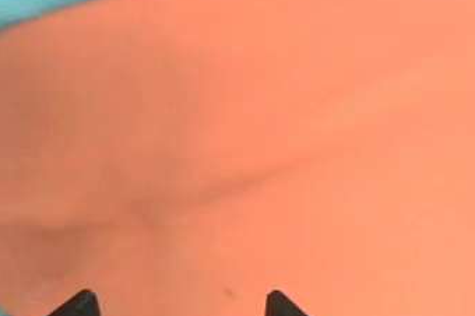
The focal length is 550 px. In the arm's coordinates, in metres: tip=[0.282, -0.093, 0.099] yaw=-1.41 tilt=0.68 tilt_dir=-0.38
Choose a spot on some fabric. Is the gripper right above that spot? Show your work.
Fabric: at (373, 119)
Where the gripper would land: (110, 222)
Offset right in the picture ≈ 0.124 m
Offset up in the picture ≈ 0.036 m
Picture right, in the arm's axes = (cos(yaw), sin(yaw)) = (cos(-1.41), sin(-1.41)) = (0.160, -0.987)
Picture up, in the arm's axes = (-sin(yaw), cos(yaw)) = (0.987, 0.160)
Move = offset right * picture right + offset up * picture up = 0.124 * (0.160, -0.987) + 0.036 * (0.987, 0.160) = (0.055, -0.117) m
Goal = tip + move = (0.282, -0.093) + (0.055, -0.117) = (0.337, -0.210) m
Length of the move = sqrt(0.055^2 + (-0.117)^2) = 0.129 m
Lined up (within 0.02 m)? 0.129 >= 0.02, so no
